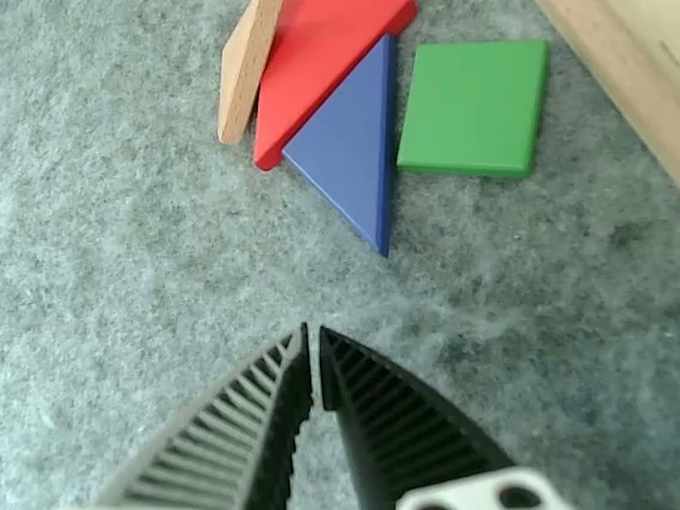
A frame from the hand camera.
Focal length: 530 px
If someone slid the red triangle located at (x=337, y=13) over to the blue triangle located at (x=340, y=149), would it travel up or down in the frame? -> down
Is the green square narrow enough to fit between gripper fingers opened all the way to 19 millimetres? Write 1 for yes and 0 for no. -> 0
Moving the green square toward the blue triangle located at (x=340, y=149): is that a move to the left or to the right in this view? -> left
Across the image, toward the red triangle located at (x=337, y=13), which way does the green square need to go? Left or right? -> left
